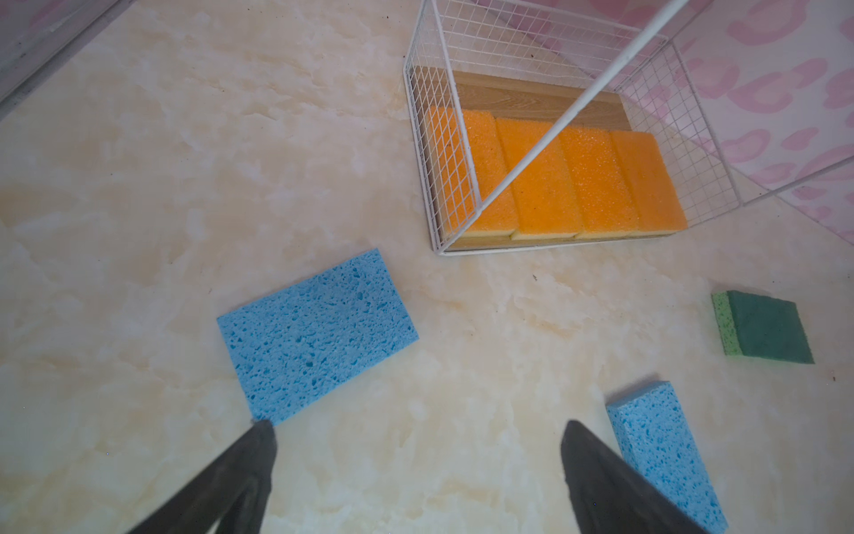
**Question:** If this picture were rotated 90 degrees counterclockwise, which of the orange sponge located at (609, 212) or the blue sponge located at (324, 329) would be further left?
**Answer:** The orange sponge

**Question:** Between the orange sponge located at (609, 212) and the blue sponge located at (324, 329), which has the larger pixel column number, counting from the image's left edge: the blue sponge located at (324, 329) or the orange sponge located at (609, 212)?
**Answer:** The orange sponge

**Question:** Suppose a light puff of air blows the blue sponge located at (324, 329) slightly toward the camera's right. Do the blue sponge located at (324, 329) and the orange sponge located at (609, 212) end up further apart or closer together?
**Answer:** Closer together

**Question:** If a waterline drawn on the image rose steadily from its bottom edge, which of the blue sponge located at (324, 329) or the orange sponge located at (609, 212) would it reach first?
**Answer:** The blue sponge

